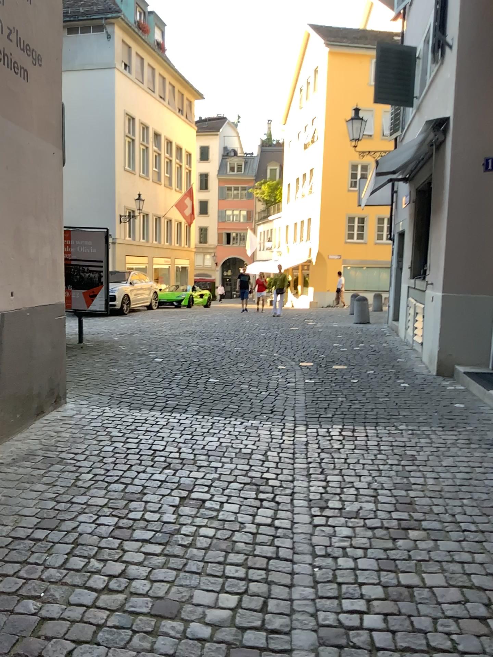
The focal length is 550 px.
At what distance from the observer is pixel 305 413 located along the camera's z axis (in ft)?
16.2

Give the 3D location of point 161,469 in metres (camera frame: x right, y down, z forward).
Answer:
(-0.53, 0.94, 3.45)

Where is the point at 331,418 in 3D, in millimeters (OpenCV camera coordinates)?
(751, 850, 4781)

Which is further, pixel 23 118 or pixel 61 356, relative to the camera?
pixel 61 356

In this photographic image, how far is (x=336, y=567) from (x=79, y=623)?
43.5 inches

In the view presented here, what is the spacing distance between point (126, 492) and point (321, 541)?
1120 millimetres

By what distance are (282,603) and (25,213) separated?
10.2 ft

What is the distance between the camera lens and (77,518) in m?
2.73

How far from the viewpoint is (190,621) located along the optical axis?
2.02 metres

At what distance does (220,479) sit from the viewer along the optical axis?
11.0 ft

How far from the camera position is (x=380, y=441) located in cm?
414

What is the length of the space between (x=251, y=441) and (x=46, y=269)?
2065mm

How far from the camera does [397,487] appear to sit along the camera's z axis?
329cm

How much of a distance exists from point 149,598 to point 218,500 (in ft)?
3.15

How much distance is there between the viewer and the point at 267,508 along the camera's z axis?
301cm

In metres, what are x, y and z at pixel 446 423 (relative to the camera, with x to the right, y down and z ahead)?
(1.70, 0.86, 4.62)

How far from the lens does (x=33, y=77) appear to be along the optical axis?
4.00 m

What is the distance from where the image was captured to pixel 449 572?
2.37 meters

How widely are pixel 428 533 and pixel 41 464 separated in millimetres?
2303
